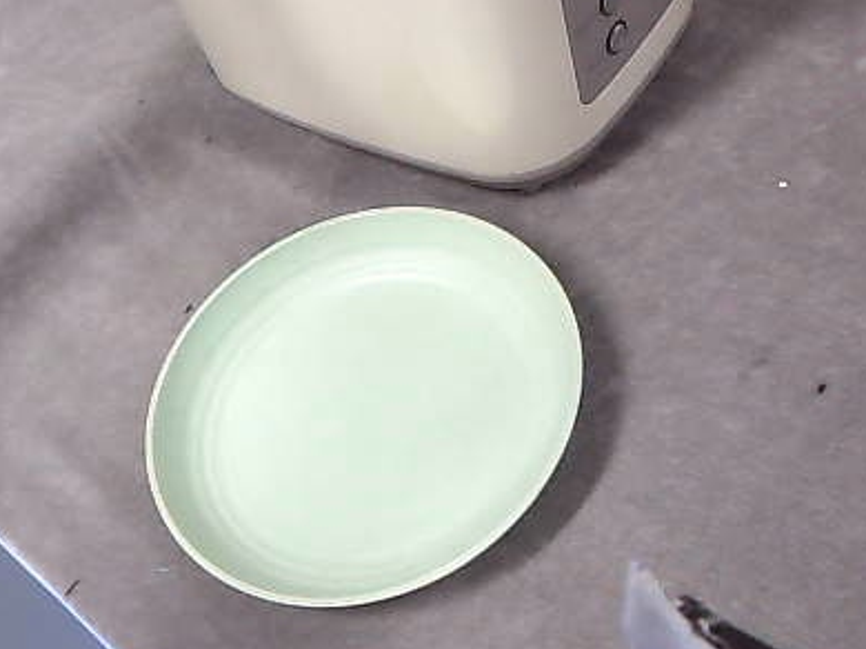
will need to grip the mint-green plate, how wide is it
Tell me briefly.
Something like 19.6 centimetres.
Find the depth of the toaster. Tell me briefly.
Estimated at 39.7 centimetres.
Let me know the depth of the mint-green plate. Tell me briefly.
45.2 centimetres.
